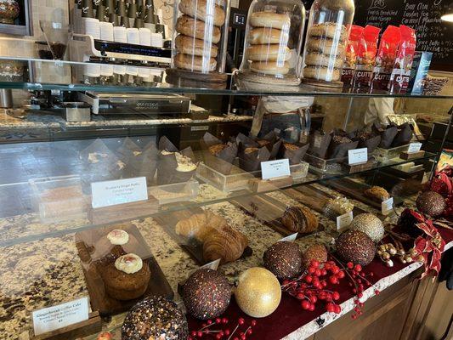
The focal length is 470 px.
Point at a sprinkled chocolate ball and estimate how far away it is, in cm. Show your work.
Pixel: (206, 294)
Edge pixels: (198, 318), (214, 270)
Size in pixels = √((214 - 198)² + (318 - 270)²) = 51 px
Physical size ≈ 9.4 cm
Depth = focal length · physical size / size in pixels = 470 · 9.4 / 51 = 86.6 cm
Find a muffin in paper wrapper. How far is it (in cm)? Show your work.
Pixel: (99, 165)
Edge pixels: (83, 191), (108, 148)
Size in pixels = √((108 - 83)² + (191 - 148)²) = 50 px
Physical size ≈ 10.5 cm
Depth = focal length · physical size / size in pixels = 470 · 10.5 / 50 = 98.7 cm
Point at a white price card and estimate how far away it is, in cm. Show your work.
Pixel: (60, 315)
Edge pixels: (33, 325), (87, 306)
Size in pixels = √((87 - 33)² + (325 - 306)²) = 57 px
Physical size ≈ 9.9 cm
Depth = focal length · physical size / size in pixels = 470 · 9.9 / 57 = 81.6 cm
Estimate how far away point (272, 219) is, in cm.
129.2
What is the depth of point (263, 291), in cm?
91.1
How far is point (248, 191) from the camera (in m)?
1.12
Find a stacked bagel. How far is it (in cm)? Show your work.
Pixel: (268, 43)
Edge pixels: (268, 12), (269, 74)
Size in pixels = √((269 - 268)² + (74 - 12)²) = 62 px
Physical size ≈ 14.0 cm
Depth = focal length · physical size / size in pixels = 470 · 14.0 / 62 = 106.1 cm
